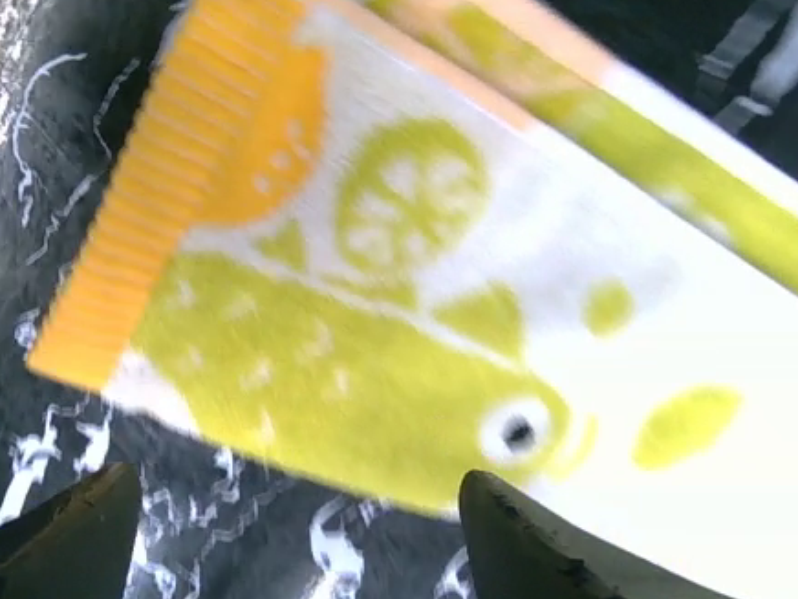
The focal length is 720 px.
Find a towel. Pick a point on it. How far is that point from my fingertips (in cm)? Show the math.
Where the fingertips would meet: at (299, 482), depth: about 14.9 cm
Towel: at (352, 272), depth: about 16.9 cm
Forward = object depth - fingertip depth = 16.9 - 14.9 = 2.0 cm
Right of the fingertips: about 1.2 cm
Down from the fingertips: about -4.7 cm
Straight-line distance = sqrt(forward^2 + right^2 + down^2) = sqrt(2.0^2 + 1.2^2 + (-4.7)^2) = 5.2 cm
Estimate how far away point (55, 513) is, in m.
0.11
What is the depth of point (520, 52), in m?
0.15
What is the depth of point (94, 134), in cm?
15.5
